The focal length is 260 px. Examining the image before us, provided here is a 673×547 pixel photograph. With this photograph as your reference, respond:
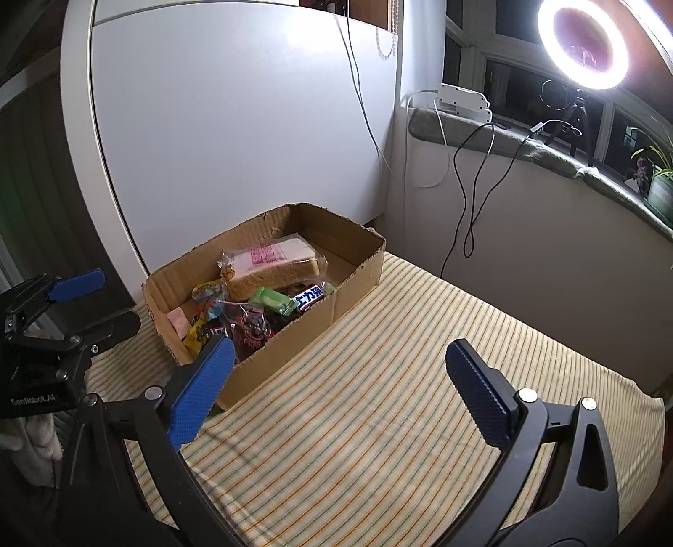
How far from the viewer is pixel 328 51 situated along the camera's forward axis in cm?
34.6

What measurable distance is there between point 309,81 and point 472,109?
409mm

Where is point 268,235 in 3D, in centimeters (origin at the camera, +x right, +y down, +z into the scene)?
(-10.1, -4.4, 37.2)

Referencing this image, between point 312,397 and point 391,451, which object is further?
point 312,397

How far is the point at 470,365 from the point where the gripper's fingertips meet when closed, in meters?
0.07

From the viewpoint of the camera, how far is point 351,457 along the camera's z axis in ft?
0.57

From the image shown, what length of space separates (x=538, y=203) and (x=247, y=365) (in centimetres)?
60.1

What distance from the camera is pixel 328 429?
194 mm

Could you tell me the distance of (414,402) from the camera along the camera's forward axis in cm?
21.3

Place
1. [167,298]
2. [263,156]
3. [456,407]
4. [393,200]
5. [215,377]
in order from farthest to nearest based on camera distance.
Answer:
[393,200] → [263,156] → [167,298] → [456,407] → [215,377]

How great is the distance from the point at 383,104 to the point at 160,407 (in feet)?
2.15

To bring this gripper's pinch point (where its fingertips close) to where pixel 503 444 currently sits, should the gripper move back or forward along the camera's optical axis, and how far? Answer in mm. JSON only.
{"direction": "back", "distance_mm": 78}

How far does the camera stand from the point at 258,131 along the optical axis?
346 mm

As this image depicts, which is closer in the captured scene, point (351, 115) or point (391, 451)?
point (391, 451)

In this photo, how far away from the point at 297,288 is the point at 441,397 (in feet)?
0.65

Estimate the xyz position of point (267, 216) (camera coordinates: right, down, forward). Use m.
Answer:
(-0.101, -0.070, 0.360)

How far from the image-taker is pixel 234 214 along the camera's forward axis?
0.39 meters

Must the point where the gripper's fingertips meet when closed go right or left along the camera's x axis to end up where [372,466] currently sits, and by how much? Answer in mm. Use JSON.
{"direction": "right", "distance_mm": 28}

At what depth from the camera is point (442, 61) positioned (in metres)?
0.61

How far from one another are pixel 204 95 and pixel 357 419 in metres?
0.41

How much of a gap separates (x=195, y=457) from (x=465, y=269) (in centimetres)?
68.7

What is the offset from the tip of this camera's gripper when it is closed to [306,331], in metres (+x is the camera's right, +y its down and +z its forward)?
(-0.030, 0.027, 0.110)

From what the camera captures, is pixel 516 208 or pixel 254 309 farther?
pixel 516 208

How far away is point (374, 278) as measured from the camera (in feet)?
1.04

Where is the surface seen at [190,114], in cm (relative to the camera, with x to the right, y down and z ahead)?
(-18.8, -19.4, 25.1)

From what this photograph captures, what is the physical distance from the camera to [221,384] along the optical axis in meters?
0.09

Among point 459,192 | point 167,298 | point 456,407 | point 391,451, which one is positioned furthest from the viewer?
point 459,192
